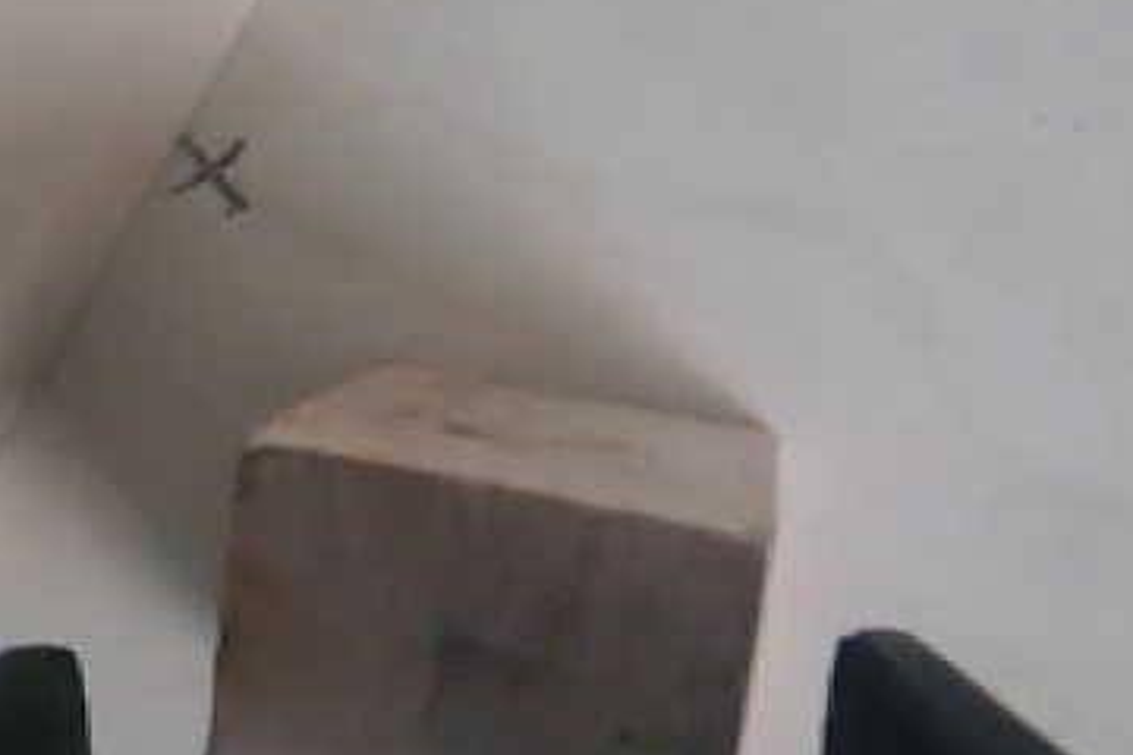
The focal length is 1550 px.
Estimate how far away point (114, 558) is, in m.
0.166
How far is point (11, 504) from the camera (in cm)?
16.8
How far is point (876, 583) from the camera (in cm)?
14.7
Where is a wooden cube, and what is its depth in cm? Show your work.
Location: (489, 637)
Endpoints: (218, 659), (734, 744)
Span in pixels = √((734 - 218)² + (744 - 659)²) = 523 px
Physical span ≈ 3.8 cm
Depth = focal length × physical span / span in pixels = 1550 × 3.8 / 523 = 11.3 cm
